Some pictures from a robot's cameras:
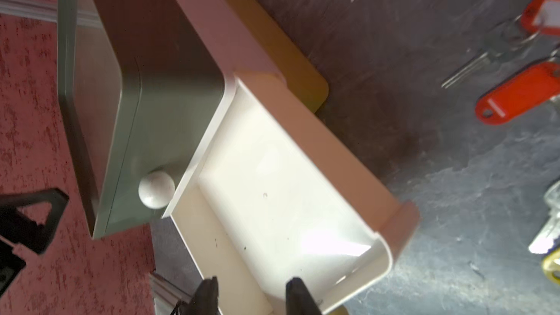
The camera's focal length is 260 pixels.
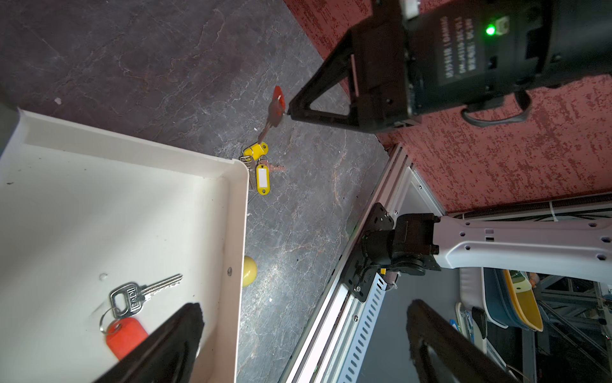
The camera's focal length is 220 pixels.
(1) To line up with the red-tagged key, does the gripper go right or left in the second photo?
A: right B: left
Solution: B
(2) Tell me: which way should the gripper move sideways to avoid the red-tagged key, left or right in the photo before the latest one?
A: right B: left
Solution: B
